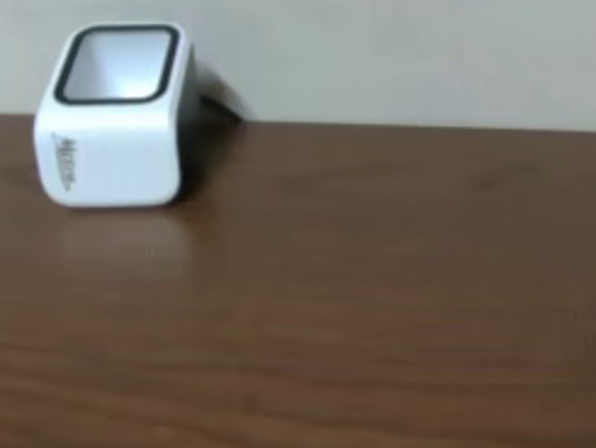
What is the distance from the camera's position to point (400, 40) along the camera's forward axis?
587 millimetres

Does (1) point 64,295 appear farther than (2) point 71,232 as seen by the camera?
No

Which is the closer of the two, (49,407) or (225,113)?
(49,407)

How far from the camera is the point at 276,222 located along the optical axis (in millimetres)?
501

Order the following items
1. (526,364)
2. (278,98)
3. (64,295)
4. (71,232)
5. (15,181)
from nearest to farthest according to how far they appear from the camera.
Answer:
1. (526,364)
2. (64,295)
3. (71,232)
4. (15,181)
5. (278,98)

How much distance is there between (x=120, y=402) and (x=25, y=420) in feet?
0.132

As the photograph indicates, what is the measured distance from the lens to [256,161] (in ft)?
1.895

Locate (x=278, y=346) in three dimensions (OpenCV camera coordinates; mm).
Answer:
(-8, 61, 394)

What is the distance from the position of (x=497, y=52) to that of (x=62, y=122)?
305mm

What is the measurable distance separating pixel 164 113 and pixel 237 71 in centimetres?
14.3

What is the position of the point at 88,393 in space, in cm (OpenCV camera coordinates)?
(-9.3, 7.7, 37.6)

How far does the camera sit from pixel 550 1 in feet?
1.796

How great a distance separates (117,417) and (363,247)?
174mm

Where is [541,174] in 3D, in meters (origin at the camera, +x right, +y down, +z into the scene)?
(0.170, -0.035, 0.533)

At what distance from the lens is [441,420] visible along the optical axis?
33.9 centimetres

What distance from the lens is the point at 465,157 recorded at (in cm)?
56.3

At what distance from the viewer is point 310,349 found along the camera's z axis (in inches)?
15.35

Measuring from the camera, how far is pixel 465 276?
433 mm

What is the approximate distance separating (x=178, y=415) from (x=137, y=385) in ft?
0.099

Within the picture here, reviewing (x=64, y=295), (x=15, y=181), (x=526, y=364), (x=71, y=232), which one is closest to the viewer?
(x=526, y=364)

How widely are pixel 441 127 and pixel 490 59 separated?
6.5cm

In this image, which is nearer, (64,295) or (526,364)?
(526,364)

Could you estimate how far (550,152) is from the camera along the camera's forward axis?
0.563 meters
